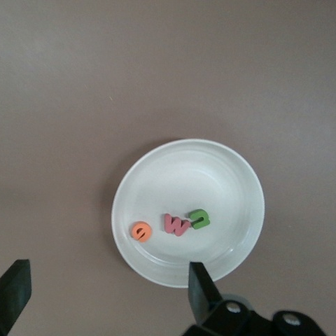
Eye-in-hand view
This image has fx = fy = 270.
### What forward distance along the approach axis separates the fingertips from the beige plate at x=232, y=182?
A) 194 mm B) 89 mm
A) 194 mm

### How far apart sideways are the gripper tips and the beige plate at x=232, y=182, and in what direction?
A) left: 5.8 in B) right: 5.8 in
B) right: 5.8 in

